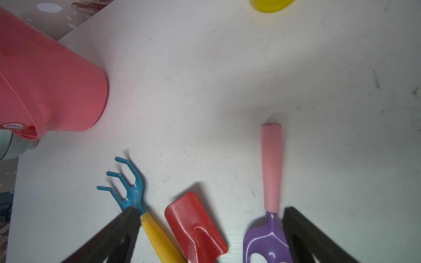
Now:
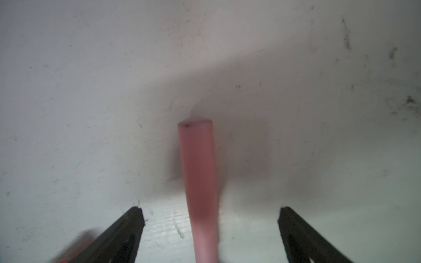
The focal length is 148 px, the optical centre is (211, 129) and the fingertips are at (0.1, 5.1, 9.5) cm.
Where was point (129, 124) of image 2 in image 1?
[229, 124]
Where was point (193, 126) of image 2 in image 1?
[272, 125]
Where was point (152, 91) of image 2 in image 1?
[245, 107]
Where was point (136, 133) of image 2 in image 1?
[233, 129]
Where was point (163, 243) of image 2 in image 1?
[242, 198]
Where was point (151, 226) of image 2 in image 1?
[235, 186]
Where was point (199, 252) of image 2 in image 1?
[267, 196]
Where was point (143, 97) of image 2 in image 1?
[239, 111]
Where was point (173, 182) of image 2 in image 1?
[252, 160]
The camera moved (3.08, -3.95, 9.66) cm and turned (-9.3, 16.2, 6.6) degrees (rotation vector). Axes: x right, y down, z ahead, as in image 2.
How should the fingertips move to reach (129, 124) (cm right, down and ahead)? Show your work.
In image 1: (229, 124)
Lens distortion: small
With the camera's turn undone = (229, 124) rotated by (9.3, -16.2, -6.6) degrees = (185, 100)
Parallax in x = 185 - 129 = 56 px
Pixels from centre = 185 - 211 = -26 px
Depth = (focal length * move right - pixels from centre * move ahead) / parallax = (148 * 3.08 - (-26) * 9.66) / 56 = (455.84 - (-251.16)) / 56 = 707 / 56 = 12.6 cm
Right of the camera = (x - centre x) * depth / focal length = (129 - 211) * 12.6 / 148 = -7.0 cm
Down from the camera = (y - centre y) * depth / focal length = (124 - 129) * 12.6 / 148 = -0.4 cm
From the fingertips = (right, down, depth) - fingertips = (-7.0, -0.4, 12.6) - (0.1, 5.1, 9.5) = (-7.1, -5.5, 3.1) cm
Between the fingers? no
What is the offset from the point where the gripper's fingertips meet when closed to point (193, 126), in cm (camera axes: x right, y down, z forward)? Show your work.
In image 1: (272, 125)
Lens distortion: small
With the camera's turn undone = (272, 125) rotated by (9.3, -16.2, -6.6) degrees = (226, 97)
Parallax in x = 226 - 193 = 33 px
Pixels from centre = 226 - 211 = 15 px
Depth = (focal length * move right - pixels from centre * move ahead) / parallax = (148 * 3.08 - 15 * 9.66) / 33 = (455.84 - 144.9) / 33 = 310.94 / 33 = 9.4 cm
Right of the camera = (x - centre x) * depth / focal length = (193 - 211) * 9.4 / 148 = -1.1 cm
Down from the camera = (y - centre y) * depth / focal length = (126 - 129) * 9.4 / 148 = -0.2 cm
From the fingertips = (right, down, depth) - fingertips = (-1.1, -0.2, 9.4) - (0.1, 5.1, 9.5) = (-1.2, -5.3, -0.1) cm
Between the fingers? no
